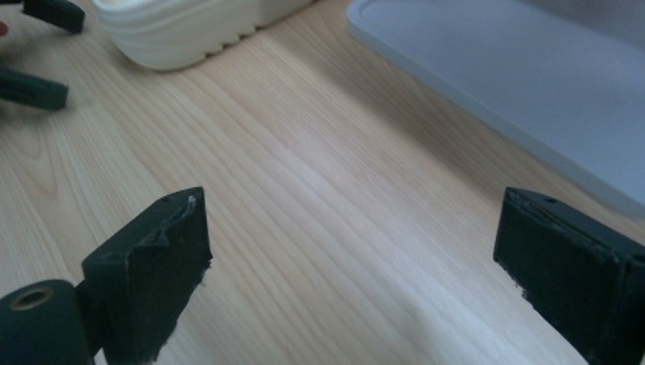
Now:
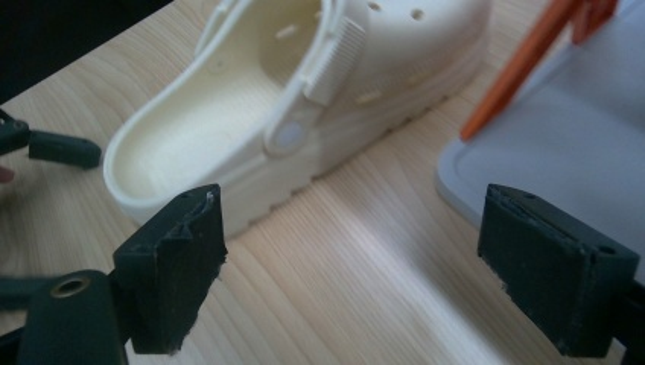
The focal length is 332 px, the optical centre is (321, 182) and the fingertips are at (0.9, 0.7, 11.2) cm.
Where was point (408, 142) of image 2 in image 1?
[331, 6]
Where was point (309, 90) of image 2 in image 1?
out of view
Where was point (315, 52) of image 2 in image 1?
out of view
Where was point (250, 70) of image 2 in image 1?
out of view
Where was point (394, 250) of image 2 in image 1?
[321, 73]
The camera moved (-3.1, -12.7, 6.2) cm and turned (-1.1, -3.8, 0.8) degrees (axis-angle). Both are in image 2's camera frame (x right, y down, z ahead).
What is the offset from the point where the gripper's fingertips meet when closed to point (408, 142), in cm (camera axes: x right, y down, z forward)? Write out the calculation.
Same point in image 1: (331, 6)
Lens distortion: small
Corrected for the turn = (331, 6) rotated by (1.1, 3.8, -0.8) degrees = (351, -3)
Shift in y = -3 − 142 = -145 px
Pixels from centre = -3 − 182 = -185 px
Depth = (focal length × move down − pixels from centre × move ahead) / shift = (332 × (-12.7) − (-185) × 6.2) / (-145) = (-4216.4 − (-1147)) / (-145) = -3069.4 / (-145) = 21.2 cm
Right of the camera = (x − centre x) × depth / focal length = (408 − 321) × 21.2 / 332 = 5.6 cm
Down from the camera = (y − centre y) × depth / focal length = (142 − 182) × 21.2 / 332 = -2.6 cm
Offset = (right, down, depth) − fingertips = (5.6, -2.6, 21.2) − (0.9, 0.7, 11.2) = (4.7, -3.3, 10.0) cm
Between the fingers? no
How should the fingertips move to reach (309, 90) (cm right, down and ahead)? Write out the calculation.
Same point in image 1: out of view, so can't triangulate
Depth by eye ≈ 14.3 cm
Right of the camera = (x − centre x) × depth / focal length = (309 − 321) × 14.3 / 332 = -0.5 cm
Down from the camera = (y − centre y) × depth / focal length = (90 − 182) × 14.3 / 332 = -4.0 cm
Offset = (right, down, depth) − fingertips = (-0.5, -4.0, 14.3) − (0.9, 0.7, 11.2) = (-1.4, -4.7, 3.1) cm
Between the fingers? no
